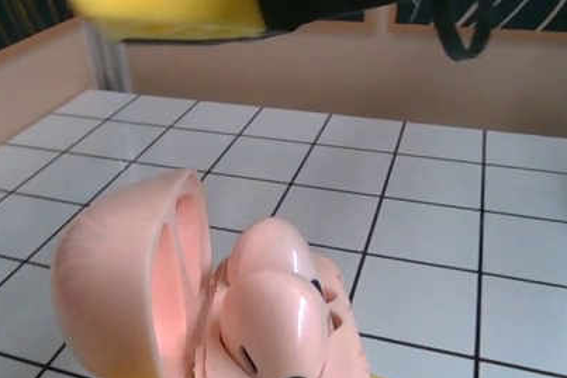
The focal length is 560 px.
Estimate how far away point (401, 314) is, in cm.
44.3
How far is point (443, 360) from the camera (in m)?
0.401
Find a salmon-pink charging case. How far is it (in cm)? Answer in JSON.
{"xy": [138, 290], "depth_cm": 6.0}
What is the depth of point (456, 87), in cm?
75.4
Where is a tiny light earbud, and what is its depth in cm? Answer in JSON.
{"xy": [275, 318], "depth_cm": 6.3}
